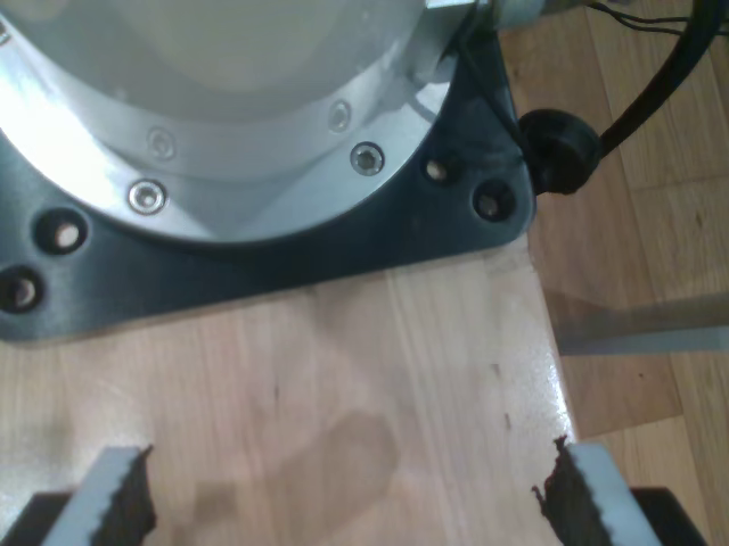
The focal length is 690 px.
Question: The spot at pixel 490,233 — depth in cm? Tell me briefly.
Answer: Looks like 18.9 cm.

Question: What's the distance to the spot at pixel 571,250 from the camera position in cm? Tell me briefly.
Answer: It's 109.0 cm away.

Question: The spot at pixel 614,387 or the spot at pixel 469,140: which one is farther away from the camera? Tell me briefly.
Answer: The spot at pixel 614,387 lies farther out.

Question: Measure the spot at pixel 490,233 to the spot at pixel 571,250, straight line. In cm, please. Tell me briefly.
Answer: It comes to 94.6 cm.

